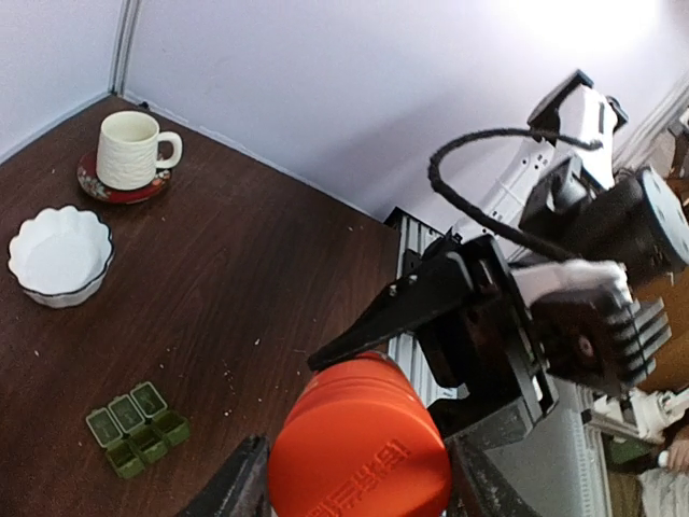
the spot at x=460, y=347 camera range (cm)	18.5
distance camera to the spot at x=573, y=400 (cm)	67.1
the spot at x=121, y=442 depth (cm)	27.7
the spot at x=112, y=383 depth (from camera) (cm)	31.5
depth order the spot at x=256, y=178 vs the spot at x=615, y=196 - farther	spot at x=256, y=178
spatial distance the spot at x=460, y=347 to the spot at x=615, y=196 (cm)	12.3
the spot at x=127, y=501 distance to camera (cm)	25.1
